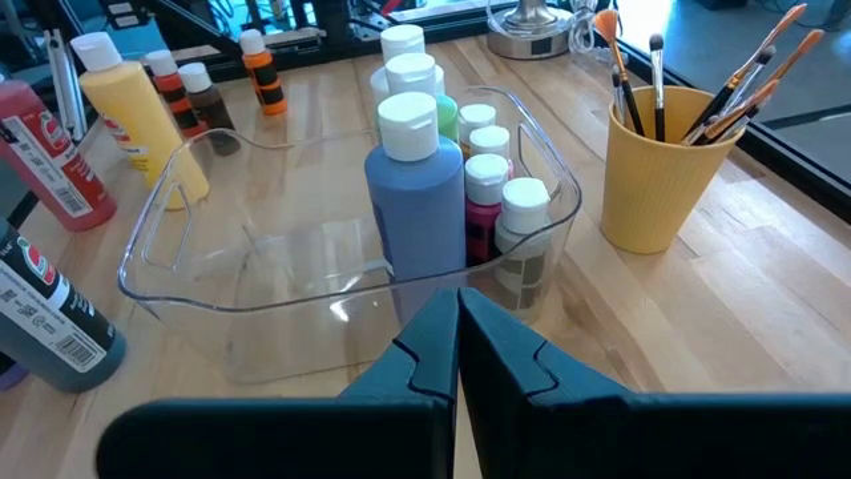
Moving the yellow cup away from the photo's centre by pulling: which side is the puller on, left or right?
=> right
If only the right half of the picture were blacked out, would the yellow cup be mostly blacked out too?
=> yes
